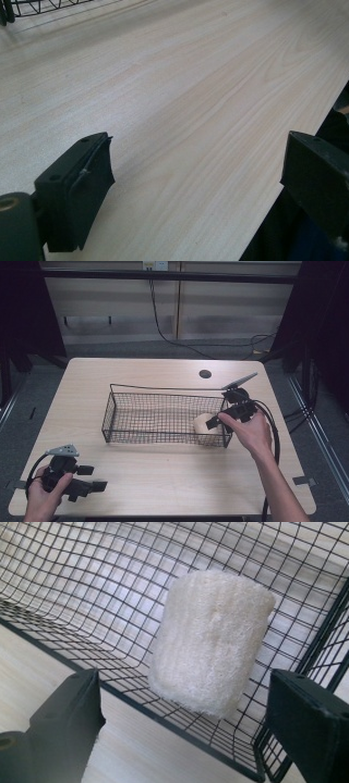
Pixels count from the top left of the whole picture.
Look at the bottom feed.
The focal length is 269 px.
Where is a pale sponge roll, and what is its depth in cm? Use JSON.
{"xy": [210, 639], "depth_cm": 14.4}
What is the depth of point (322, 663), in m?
0.180
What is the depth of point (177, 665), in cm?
14.9
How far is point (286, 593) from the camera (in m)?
0.193
